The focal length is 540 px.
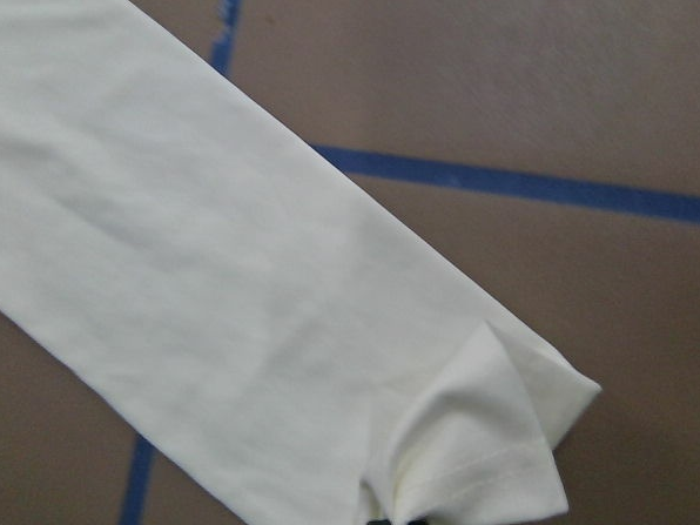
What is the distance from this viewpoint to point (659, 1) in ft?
0.696

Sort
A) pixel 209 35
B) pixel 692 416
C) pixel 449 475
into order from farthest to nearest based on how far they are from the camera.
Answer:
pixel 209 35
pixel 692 416
pixel 449 475

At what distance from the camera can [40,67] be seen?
262 mm

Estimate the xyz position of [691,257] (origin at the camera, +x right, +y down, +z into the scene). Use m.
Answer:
(0.127, -0.002, 0.201)

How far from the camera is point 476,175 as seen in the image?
0.219 metres

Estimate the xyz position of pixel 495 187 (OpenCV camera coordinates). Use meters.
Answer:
(0.058, -0.030, 0.217)

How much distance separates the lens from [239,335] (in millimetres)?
228

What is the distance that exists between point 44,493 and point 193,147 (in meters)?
0.167

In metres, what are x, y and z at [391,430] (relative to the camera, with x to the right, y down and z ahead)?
(0.016, 0.065, 0.211)

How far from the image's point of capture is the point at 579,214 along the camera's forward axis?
210mm

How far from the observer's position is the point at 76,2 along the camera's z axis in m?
0.262

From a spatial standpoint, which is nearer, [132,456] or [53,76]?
[132,456]

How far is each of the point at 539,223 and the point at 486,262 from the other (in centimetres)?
2.5

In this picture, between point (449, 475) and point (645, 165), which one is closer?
point (449, 475)

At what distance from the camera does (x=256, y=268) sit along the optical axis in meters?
0.229

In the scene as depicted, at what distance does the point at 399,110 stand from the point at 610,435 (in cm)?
15.0

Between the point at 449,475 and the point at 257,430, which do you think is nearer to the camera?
the point at 449,475

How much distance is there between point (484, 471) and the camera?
0.579ft

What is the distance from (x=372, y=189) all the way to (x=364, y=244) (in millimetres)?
24

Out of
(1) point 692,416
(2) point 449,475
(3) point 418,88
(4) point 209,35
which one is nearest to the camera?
(2) point 449,475

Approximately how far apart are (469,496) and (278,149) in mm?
153

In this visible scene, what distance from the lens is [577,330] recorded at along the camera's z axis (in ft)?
0.676

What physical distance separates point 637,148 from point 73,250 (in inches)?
9.56
